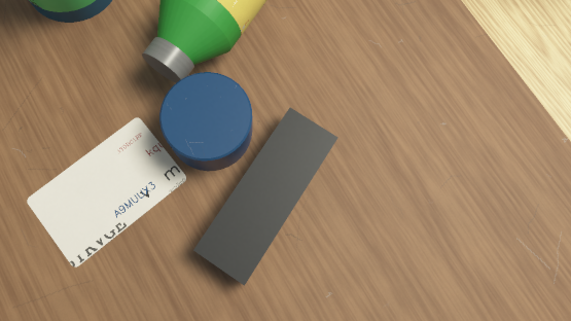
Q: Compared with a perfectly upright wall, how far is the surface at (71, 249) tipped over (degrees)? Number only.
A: 90
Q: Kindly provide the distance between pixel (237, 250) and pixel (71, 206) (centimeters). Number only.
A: 10.9
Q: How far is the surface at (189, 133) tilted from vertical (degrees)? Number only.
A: 90
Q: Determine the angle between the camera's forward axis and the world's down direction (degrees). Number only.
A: 12
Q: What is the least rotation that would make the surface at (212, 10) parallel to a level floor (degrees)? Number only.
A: 27
